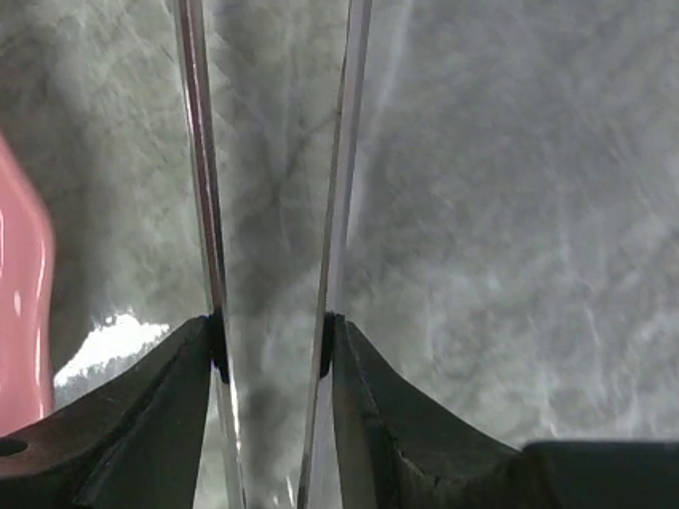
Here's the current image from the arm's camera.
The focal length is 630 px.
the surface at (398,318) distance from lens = 177 millimeters
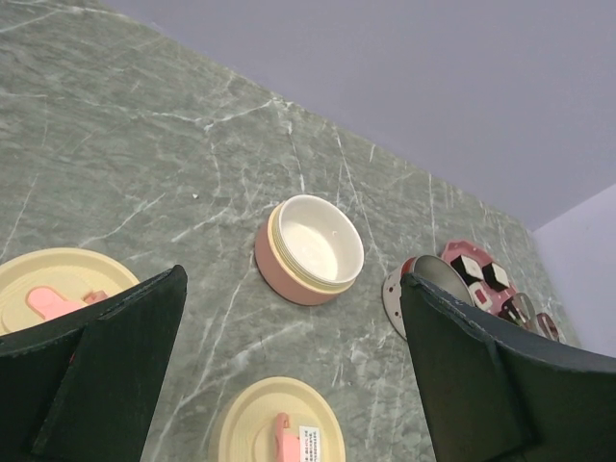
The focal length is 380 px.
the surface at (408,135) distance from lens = 704 millimeters
